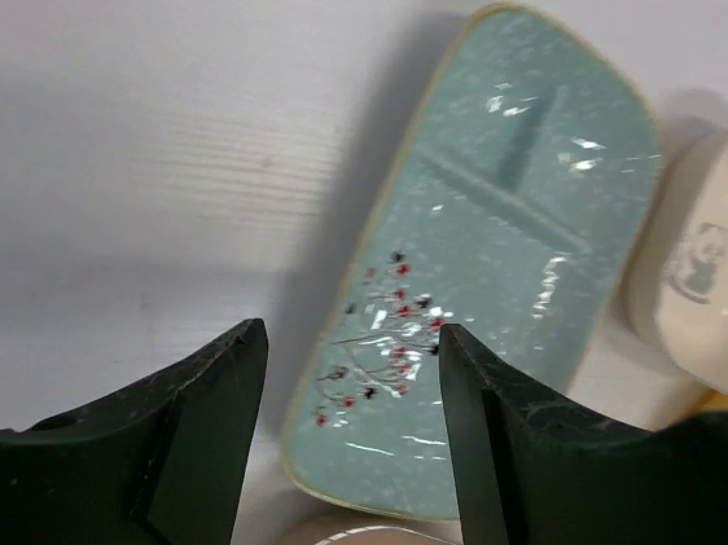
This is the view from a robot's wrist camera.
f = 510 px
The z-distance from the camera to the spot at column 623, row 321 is 11.5 inches.
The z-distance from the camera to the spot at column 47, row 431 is 2.7 inches.
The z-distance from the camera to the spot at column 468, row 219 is 8.8 inches.
